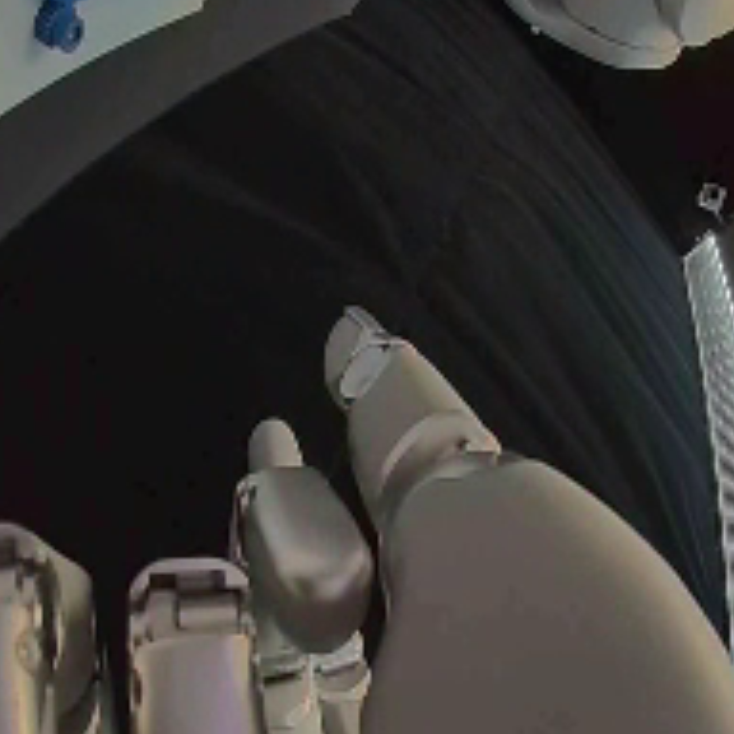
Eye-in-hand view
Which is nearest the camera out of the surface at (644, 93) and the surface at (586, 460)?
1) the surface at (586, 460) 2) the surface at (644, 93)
1
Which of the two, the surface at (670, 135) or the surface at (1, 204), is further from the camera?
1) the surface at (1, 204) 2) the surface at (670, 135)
2
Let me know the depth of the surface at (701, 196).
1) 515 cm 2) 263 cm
2
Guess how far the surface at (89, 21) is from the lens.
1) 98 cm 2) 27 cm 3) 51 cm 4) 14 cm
2
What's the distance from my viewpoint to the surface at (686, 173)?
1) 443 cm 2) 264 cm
2
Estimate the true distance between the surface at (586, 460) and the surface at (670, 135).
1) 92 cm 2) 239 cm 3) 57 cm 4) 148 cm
2
